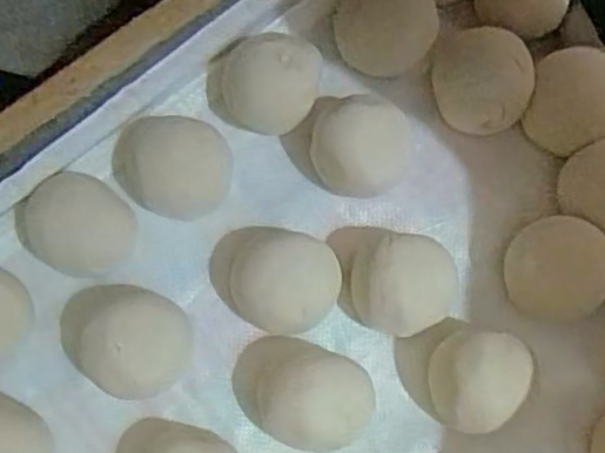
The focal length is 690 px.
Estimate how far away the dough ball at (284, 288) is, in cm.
36.7
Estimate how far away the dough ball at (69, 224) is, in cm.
36.9
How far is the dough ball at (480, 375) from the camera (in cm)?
35.8
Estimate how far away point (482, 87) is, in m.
0.365
